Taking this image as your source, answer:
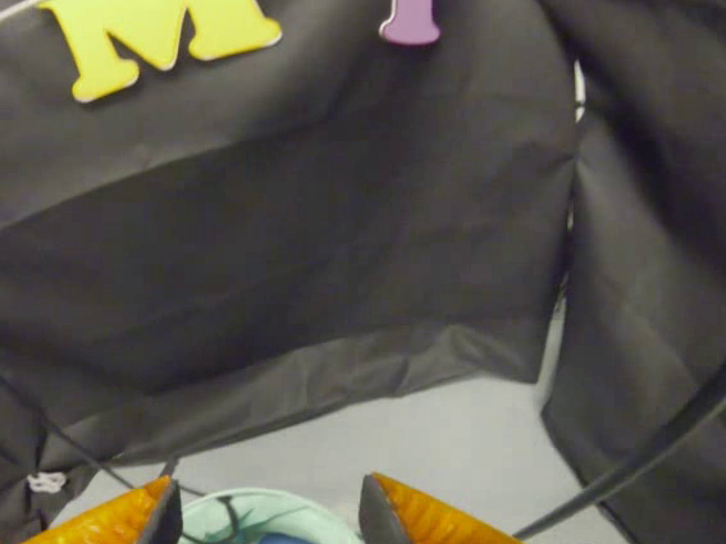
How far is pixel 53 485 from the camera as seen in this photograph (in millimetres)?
655

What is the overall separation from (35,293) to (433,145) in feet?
2.86

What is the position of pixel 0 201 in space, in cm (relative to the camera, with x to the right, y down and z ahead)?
(-58.9, -16.6, 48.2)

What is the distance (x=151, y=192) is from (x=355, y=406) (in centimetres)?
83.9

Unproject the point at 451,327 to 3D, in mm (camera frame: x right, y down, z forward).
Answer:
(255, 169, 1141)

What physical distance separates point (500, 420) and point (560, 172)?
2.384 ft

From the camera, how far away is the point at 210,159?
25.45 inches

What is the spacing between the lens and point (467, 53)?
70.6 cm

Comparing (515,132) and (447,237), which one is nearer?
(515,132)

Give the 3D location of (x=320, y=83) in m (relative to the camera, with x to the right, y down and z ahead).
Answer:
(-0.054, -0.375, 0.647)

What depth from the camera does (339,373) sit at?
43.91 inches

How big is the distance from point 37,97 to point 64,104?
50 mm

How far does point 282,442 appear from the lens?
1036 millimetres

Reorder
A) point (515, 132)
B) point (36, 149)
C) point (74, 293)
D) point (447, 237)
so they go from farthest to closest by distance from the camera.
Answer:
point (447, 237) > point (515, 132) > point (74, 293) > point (36, 149)

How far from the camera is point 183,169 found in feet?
2.08

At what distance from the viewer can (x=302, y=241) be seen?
84.1 centimetres

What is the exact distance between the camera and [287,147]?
701 mm

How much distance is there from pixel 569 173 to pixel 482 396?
70.3cm

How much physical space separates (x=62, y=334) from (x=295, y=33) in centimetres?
79.2

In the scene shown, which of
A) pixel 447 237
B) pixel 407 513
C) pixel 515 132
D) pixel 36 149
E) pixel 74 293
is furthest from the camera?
pixel 447 237

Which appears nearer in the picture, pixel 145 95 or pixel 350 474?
pixel 145 95

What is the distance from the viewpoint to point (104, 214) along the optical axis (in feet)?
1.97
